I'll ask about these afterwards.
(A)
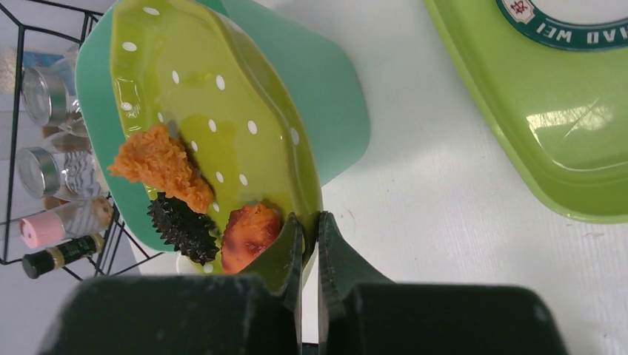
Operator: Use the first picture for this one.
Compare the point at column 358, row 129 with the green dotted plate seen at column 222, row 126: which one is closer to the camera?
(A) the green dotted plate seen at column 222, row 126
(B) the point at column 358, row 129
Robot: (A) the green dotted plate seen at column 222, row 126
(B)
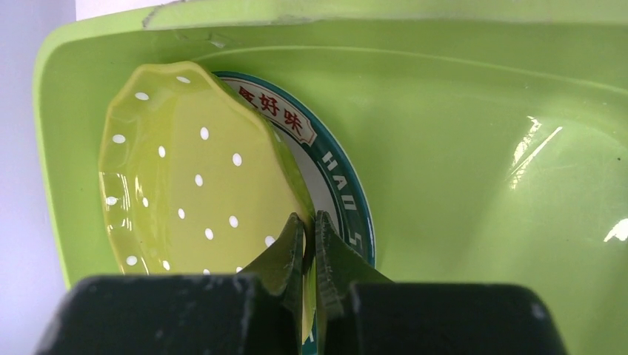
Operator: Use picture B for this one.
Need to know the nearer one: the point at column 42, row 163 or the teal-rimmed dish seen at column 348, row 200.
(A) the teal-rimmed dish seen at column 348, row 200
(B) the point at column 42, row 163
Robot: (A) the teal-rimmed dish seen at column 348, row 200
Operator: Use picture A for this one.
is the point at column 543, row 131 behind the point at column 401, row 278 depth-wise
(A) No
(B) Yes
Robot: (A) No
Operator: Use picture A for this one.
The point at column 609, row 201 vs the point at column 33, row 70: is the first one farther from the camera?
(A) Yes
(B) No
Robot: (B) No
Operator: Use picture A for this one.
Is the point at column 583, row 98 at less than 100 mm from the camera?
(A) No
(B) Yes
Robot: (A) No
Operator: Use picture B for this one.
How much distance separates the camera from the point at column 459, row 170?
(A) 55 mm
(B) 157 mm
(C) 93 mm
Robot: (B) 157 mm
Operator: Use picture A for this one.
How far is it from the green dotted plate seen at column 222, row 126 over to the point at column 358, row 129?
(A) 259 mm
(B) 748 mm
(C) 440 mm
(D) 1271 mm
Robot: (A) 259 mm
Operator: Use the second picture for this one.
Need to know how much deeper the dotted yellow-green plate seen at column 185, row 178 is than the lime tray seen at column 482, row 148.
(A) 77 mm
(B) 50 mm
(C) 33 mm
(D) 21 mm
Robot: (B) 50 mm
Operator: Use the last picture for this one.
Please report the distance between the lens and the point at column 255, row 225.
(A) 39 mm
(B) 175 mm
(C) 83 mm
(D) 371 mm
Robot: (B) 175 mm
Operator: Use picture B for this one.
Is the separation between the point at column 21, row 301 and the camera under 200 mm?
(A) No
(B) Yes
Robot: (A) No
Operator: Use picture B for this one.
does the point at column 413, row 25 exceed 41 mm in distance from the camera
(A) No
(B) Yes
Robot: (B) Yes
